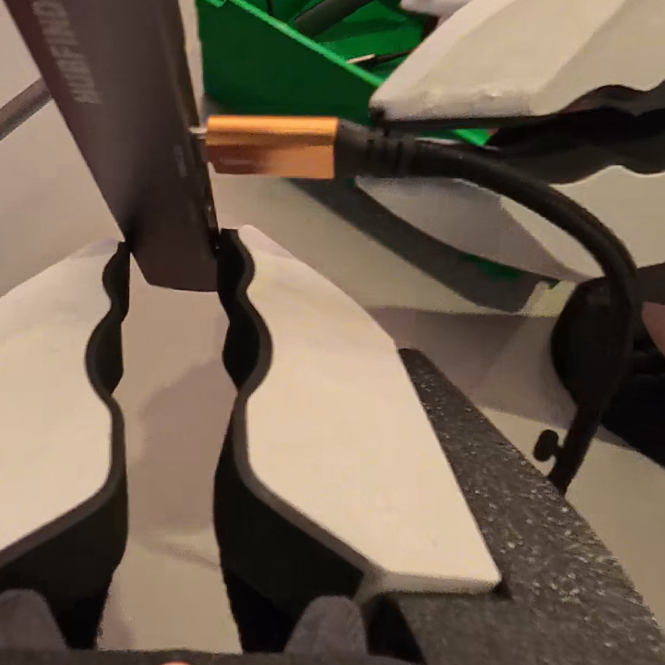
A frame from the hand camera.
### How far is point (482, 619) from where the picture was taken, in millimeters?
It's about 68 mm away.

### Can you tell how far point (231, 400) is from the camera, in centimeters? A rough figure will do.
Approximately 36 cm.

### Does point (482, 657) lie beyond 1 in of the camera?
yep

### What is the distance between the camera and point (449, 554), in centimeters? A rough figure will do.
The camera is 7 cm from point (449, 554).

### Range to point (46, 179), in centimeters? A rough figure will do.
That's 39 cm.

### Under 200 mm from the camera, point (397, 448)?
yep

